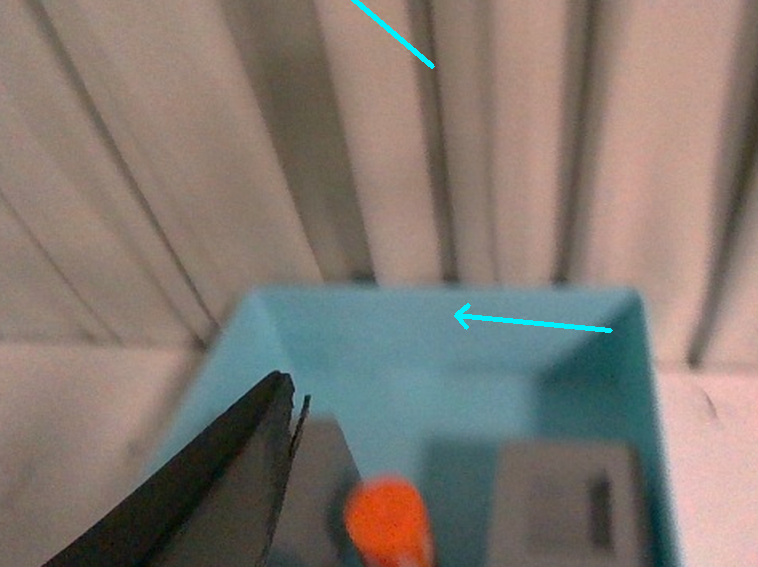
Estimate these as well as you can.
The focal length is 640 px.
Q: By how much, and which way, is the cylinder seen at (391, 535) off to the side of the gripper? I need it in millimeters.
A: 53 mm left
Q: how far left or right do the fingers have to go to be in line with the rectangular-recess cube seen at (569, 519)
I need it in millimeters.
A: 45 mm right
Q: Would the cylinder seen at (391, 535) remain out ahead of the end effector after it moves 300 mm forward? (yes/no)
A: No
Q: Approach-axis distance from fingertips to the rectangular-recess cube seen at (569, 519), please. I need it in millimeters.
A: Approx. 151 mm
